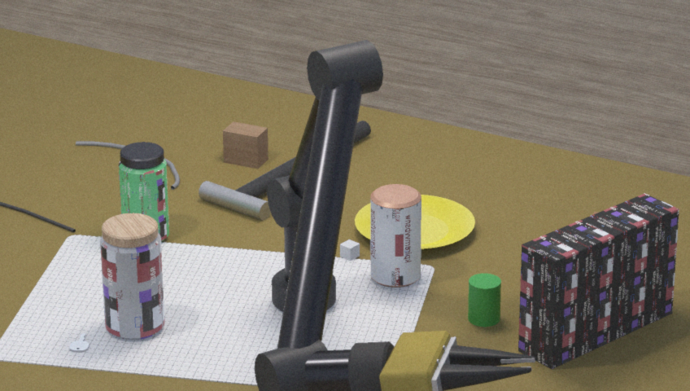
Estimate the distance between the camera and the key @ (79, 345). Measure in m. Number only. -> 2.85
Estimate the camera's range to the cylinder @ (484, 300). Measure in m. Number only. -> 2.88
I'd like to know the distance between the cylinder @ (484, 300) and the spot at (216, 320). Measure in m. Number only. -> 0.34
